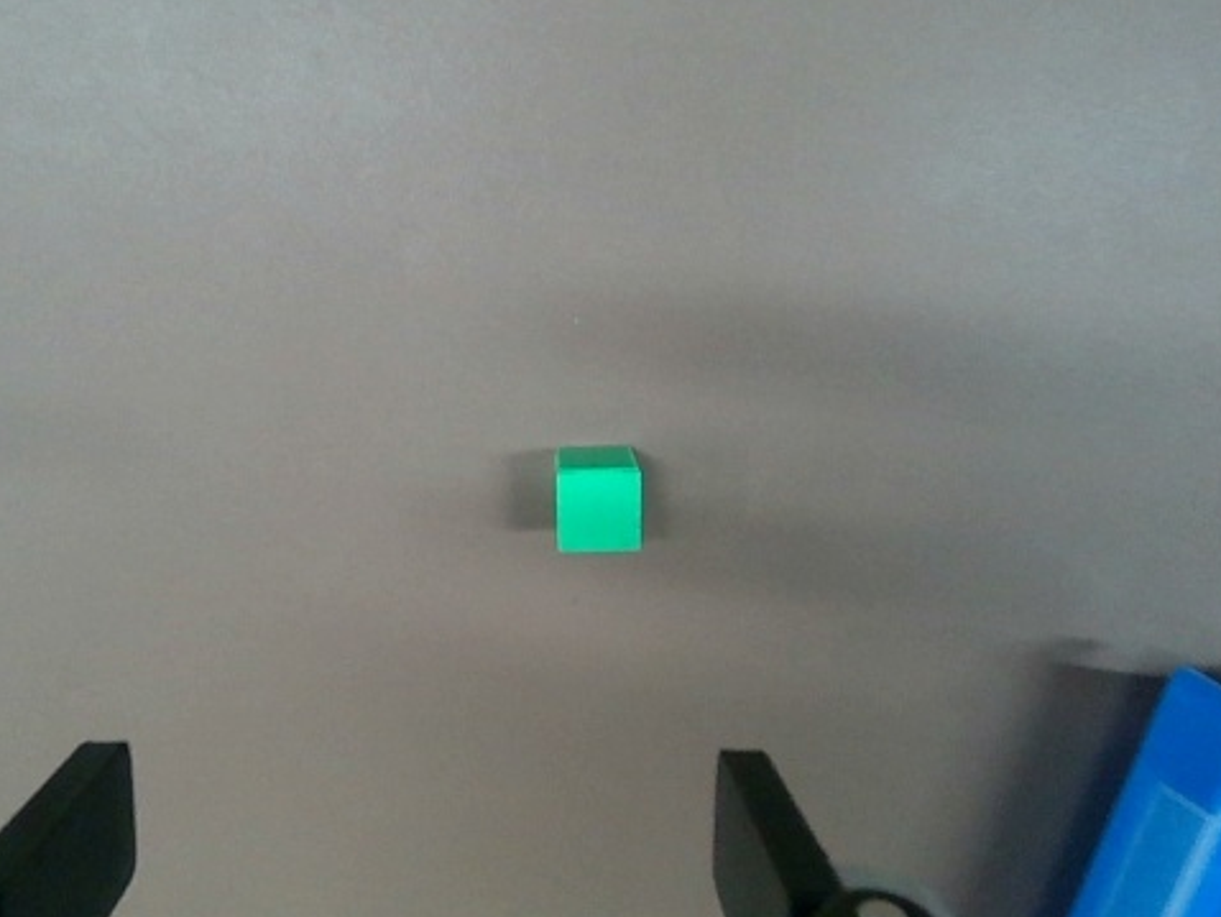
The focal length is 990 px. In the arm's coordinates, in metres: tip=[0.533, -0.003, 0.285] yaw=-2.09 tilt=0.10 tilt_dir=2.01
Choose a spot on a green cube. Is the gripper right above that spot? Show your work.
Green cube: at (601, 499)
Where the gripper would land: (501, 474)
Offset right in the picture ≈ 0.041 m
Offset up in the picture ≈ -0.003 m
Picture right, in the arm's axes = (cos(yaw), sin(yaw)) = (cos(-2.09), sin(-2.09)) = (-0.496, -0.868)
Picture up, in the arm's axes = (-sin(yaw), cos(yaw)) = (0.868, -0.496)
Move = offset right × picture right + offset up × picture up = 0.041 × (-0.496, -0.868) + (-0.003) × (0.868, -0.496) = (-0.023, -0.034) m
Goal = tip + move = (0.533, -0.003) + (-0.023, -0.034) = (0.510, -0.037) m
Length of the move = √((-0.023)² + (-0.034)²) = 0.041 m
Lined up (within 0.02 m)? 0.041 ≥ 0.02, so no
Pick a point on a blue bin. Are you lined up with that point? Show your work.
Blue bin: at (1196, 839)
Where the gripper would land: (501, 474)
Offset right in the picture ≈ 0.281 m
Offset up in the picture ≈ -0.143 m
Picture right, in the arm's axes = (cos(yaw), sin(yaw)) = (cos(-2.09), sin(-2.09)) = (-0.496, -0.868)
Picture up, in the arm's axes = (-sin(yaw), cos(yaw)) = (0.868, -0.496)
Move = offset right × picture right + offset up × picture up = 0.281 × (-0.496, -0.868) + (-0.143) × (0.868, -0.496) = (-0.263, -0.173) m
Goal = tip + move = (0.533, -0.003) + (-0.263, -0.173) = (0.270, -0.176) m
Length of the move = √((-0.263)² + (-0.173)²) = 0.315 m
Lined up (within 0.02 m)? 0.315 ≥ 0.02, so no
